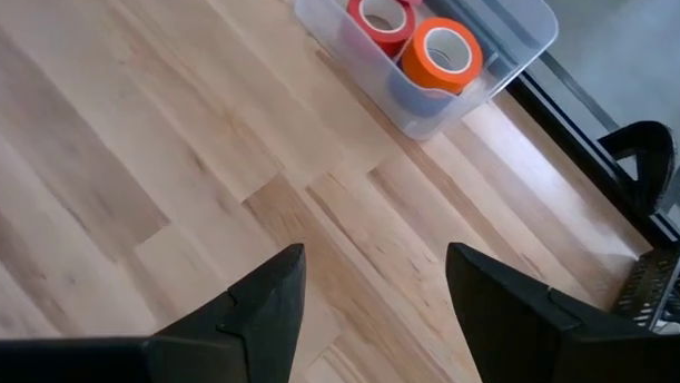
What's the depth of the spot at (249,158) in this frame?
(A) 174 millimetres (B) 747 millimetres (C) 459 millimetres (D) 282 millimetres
(D) 282 millimetres
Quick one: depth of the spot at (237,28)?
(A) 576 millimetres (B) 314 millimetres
(B) 314 millimetres
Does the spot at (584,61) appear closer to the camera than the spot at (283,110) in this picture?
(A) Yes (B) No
(B) No
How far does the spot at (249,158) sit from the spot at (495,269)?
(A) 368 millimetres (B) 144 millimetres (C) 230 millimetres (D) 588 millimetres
(C) 230 millimetres
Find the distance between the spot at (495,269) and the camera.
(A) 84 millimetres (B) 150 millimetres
(A) 84 millimetres
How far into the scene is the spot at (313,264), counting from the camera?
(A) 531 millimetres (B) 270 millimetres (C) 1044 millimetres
(B) 270 millimetres
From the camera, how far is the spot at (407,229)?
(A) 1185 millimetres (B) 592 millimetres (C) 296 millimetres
(C) 296 millimetres
